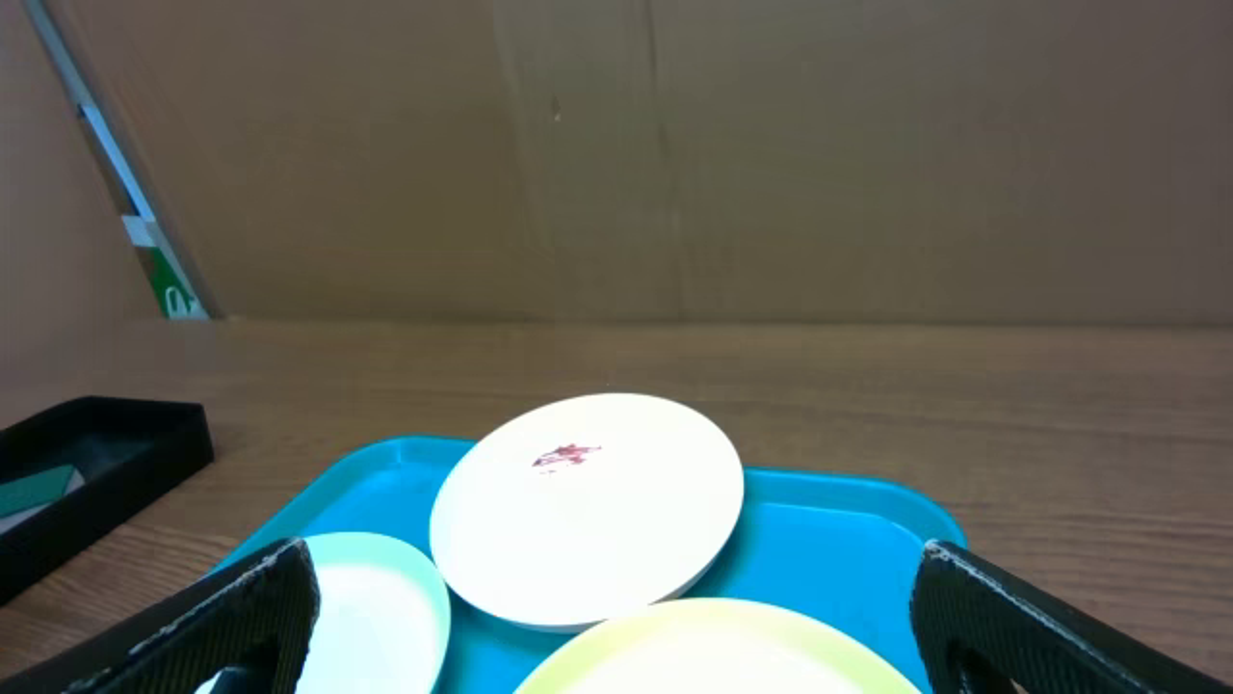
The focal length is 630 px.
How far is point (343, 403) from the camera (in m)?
0.596
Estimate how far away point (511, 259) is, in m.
0.691
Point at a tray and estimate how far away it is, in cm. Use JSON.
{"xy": [846, 519], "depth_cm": 35.9}
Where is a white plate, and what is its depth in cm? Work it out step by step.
Pixel: (586, 506)
Opposite edges: (434, 559), (739, 457)
Span in the image = √((739 − 434)² + (559 − 457)²) = 322 px
Actual span ≈ 18.4 cm
Distance = focal length × actual span ÷ span in the image = 630 × 18.4 ÷ 322 = 36.0 cm
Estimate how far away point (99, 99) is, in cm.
81.1
